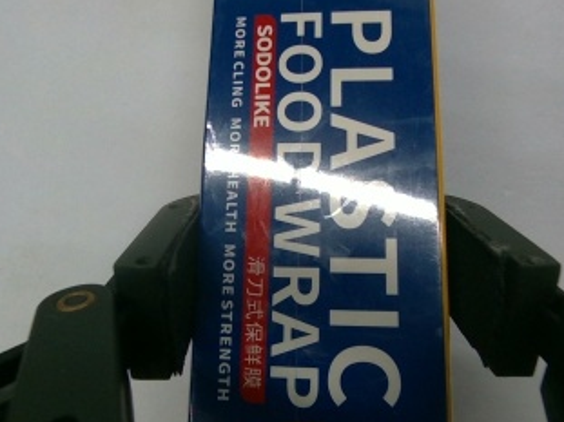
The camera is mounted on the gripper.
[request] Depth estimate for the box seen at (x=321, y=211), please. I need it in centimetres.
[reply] ~8.4 cm.
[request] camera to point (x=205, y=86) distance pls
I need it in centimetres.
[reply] ~15.1 cm.
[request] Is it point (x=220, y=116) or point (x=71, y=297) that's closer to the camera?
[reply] Point (x=71, y=297).
